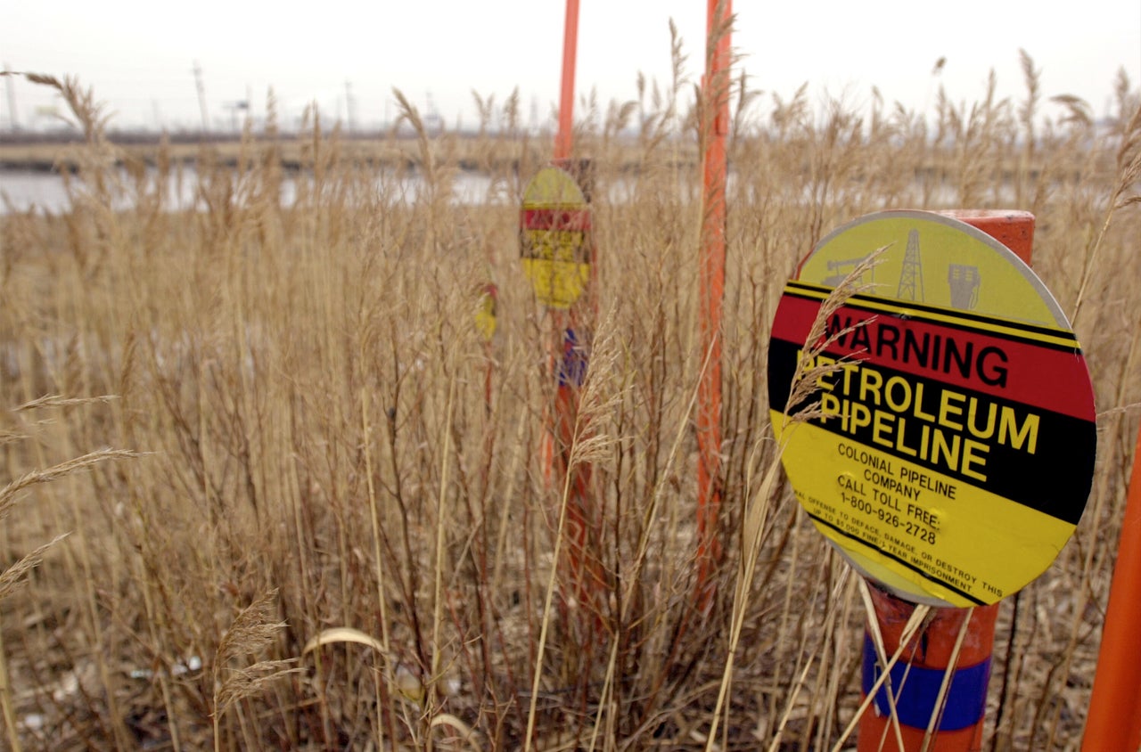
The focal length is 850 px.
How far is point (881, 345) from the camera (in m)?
0.696
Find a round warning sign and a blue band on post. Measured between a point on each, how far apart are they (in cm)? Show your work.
Round warning sign: pixel (933, 410), depth ≈ 65.3 cm
Blue band on post: pixel (928, 691), depth ≈ 75.3 cm
Offset across the image ≈ 25.7 cm
Depth offset = 75.3 - 65.3 = 10.0 cm
Straight-line distance = sqrt(offset across the image^2 + depth offset^2) = sqrt(25.7^2 + 10.0^2) = 27.6 cm
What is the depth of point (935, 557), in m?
0.664
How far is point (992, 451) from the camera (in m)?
0.613
